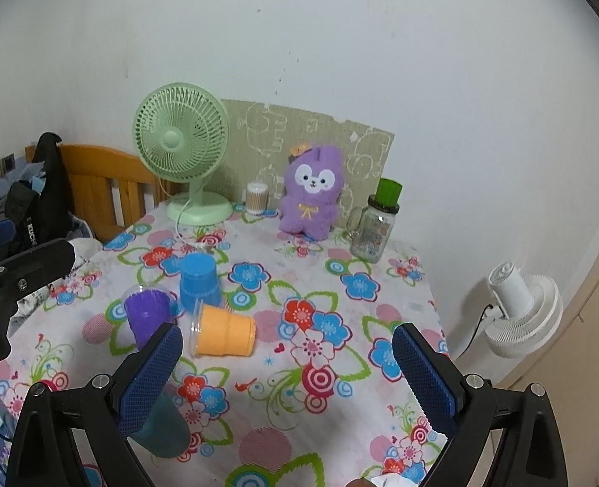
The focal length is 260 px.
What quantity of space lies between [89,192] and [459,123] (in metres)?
1.198

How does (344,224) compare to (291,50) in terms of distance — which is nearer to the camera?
(291,50)

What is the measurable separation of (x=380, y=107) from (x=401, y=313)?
46.0 cm

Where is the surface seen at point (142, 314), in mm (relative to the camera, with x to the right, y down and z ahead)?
(-194, 87, 271)

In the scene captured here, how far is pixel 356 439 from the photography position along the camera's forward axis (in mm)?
242

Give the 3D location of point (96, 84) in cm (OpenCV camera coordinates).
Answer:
(-66.6, -54.5, 54.4)

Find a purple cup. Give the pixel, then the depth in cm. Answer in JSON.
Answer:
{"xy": [147, 313], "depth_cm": 27.4}

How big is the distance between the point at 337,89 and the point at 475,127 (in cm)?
37.1

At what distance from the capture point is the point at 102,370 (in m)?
0.236

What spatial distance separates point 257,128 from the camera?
60.5cm

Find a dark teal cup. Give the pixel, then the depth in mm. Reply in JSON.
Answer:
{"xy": [162, 428], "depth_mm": 154}

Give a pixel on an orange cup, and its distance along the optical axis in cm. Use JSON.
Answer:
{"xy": [223, 330], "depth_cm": 28.7}

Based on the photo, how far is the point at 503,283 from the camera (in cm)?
52.7

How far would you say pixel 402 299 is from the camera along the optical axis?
488mm

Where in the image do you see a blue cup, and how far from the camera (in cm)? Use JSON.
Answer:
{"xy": [200, 277], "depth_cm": 32.8}

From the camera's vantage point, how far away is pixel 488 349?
851mm

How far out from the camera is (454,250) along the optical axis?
68.4 cm

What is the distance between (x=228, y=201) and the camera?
0.665m

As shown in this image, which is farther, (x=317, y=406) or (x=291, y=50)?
(x=291, y=50)

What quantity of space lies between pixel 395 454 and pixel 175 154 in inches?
23.64

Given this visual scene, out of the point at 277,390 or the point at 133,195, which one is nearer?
the point at 277,390
